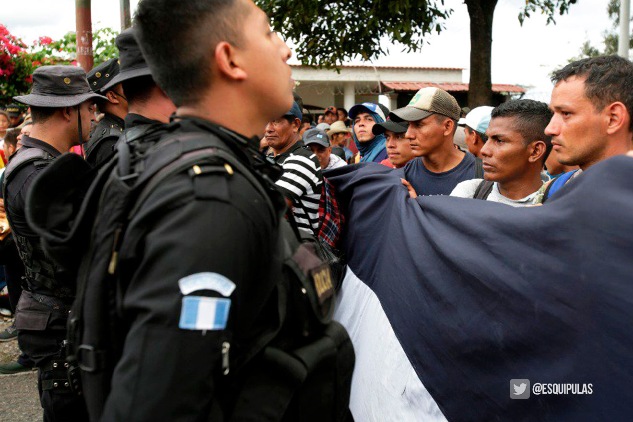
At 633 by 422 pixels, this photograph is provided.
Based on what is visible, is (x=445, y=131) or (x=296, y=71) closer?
(x=445, y=131)

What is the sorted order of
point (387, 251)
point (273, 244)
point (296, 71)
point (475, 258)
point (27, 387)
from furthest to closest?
point (296, 71) → point (27, 387) → point (387, 251) → point (475, 258) → point (273, 244)

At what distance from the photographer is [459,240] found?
2.36 meters

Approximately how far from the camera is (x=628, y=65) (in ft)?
8.17

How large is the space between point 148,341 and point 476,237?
1.49 meters

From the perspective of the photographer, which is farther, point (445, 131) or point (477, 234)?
point (445, 131)

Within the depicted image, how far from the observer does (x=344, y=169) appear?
323cm

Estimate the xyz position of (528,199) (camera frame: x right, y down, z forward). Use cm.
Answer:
(112, -6, 308)

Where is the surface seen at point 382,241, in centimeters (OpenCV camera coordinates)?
(32, 15, 280)

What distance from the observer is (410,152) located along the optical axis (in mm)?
4387

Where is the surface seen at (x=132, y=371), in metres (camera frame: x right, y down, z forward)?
(-0.37, 0.32, 1.16)

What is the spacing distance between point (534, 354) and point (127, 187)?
1481mm

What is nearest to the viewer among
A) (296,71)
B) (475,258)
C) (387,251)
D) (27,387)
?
(475,258)

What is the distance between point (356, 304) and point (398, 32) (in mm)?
9334

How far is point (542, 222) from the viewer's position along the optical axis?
1.96 metres

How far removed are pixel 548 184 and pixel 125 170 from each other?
220 centimetres

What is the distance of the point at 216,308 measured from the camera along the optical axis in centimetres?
118

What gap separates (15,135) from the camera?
6.93 metres

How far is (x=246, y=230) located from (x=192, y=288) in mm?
164

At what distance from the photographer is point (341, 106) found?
29672 millimetres

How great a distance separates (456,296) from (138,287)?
1458mm

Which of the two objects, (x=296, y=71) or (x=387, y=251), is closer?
(x=387, y=251)

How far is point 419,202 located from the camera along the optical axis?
2.72 metres
